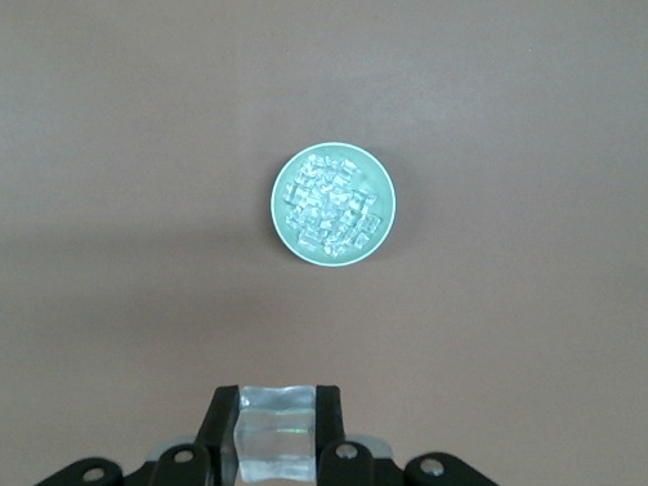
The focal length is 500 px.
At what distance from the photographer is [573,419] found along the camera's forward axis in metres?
0.653

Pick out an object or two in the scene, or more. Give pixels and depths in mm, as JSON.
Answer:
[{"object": "ice cube", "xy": [277, 432], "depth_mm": 144}]

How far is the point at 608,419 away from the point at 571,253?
0.229 meters

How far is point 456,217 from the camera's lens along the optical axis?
0.602 meters

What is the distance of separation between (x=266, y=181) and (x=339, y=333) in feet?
0.681

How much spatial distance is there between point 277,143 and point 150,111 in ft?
0.501

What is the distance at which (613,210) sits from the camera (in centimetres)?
60.6

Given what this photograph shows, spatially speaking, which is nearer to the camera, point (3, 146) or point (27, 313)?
point (3, 146)

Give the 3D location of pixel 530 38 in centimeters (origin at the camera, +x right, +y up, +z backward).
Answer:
(23.6, 23.4, -56.8)

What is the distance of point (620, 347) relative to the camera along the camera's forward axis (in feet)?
2.090

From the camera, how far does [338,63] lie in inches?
22.32

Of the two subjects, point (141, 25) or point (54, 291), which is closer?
point (141, 25)

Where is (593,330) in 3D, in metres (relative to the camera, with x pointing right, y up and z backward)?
(0.336, -0.109, -0.632)

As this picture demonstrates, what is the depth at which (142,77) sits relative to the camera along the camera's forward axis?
0.562 metres

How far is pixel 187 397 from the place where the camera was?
633 mm

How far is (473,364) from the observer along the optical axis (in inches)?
25.01

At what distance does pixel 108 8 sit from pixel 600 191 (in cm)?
61.2

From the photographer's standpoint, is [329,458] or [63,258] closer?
[329,458]
